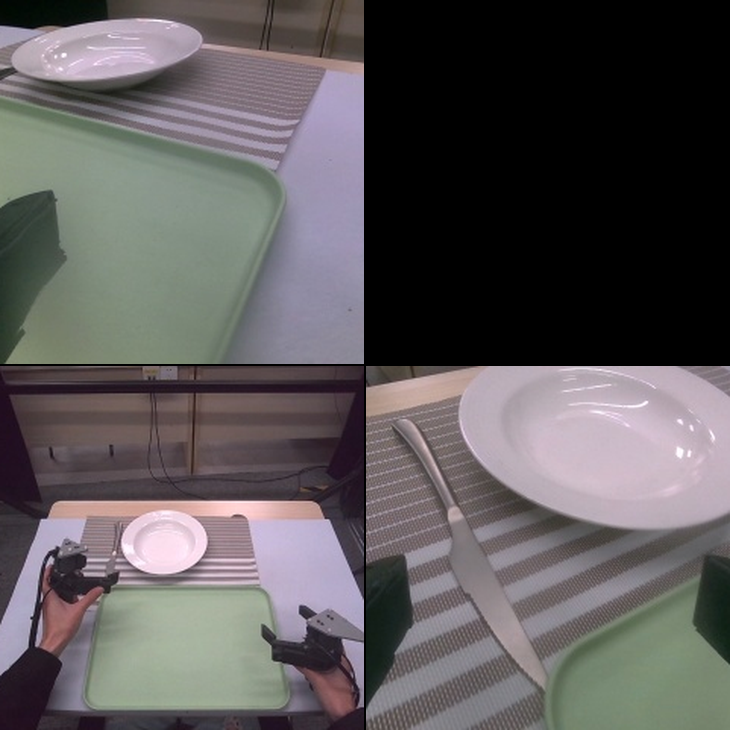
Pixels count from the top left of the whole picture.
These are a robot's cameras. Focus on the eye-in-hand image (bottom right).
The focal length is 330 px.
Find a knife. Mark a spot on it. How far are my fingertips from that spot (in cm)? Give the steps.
Where the fingertips would meet: at (549, 569), depth ≈ 11.4 cm
Knife: at (480, 577), depth ≈ 18.7 cm
Forward = object depth − fingertip depth = 18.7 − 11.4 = 7.3 cm
Right of the fingertips ≈ -3.2 cm
Down from the fingertips ≈ 0.9 cm
Straight-line distance = √(forward² + right² + down²) = √(7.3² + (-3.2)² + 0.9²) = 8.0 cm
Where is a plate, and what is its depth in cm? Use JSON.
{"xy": [609, 438], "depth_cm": 26.7}
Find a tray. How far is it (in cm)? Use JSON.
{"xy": [691, 677], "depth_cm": 15.9}
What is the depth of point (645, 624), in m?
0.172
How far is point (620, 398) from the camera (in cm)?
28.8
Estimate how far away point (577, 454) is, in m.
0.253
